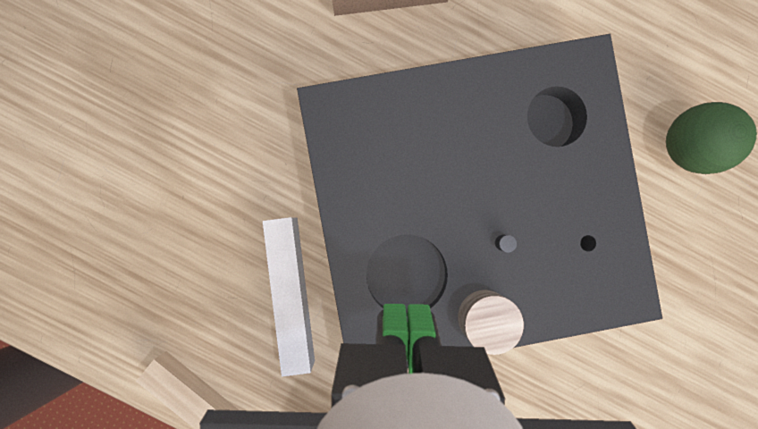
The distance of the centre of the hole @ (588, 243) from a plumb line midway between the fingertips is 11.0 cm.
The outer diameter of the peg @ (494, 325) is 3.0 cm.
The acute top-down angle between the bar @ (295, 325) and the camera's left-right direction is 83°.
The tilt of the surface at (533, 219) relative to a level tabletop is 0°.
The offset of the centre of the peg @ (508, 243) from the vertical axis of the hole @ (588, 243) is 4.8 cm.
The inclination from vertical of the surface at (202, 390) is 0°.
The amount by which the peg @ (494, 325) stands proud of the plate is 1.8 cm.
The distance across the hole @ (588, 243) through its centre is 0.9 cm.
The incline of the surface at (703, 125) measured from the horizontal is 49°.
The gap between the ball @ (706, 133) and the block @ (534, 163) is 3.7 cm.
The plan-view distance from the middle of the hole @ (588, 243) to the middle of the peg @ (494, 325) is 7.0 cm.
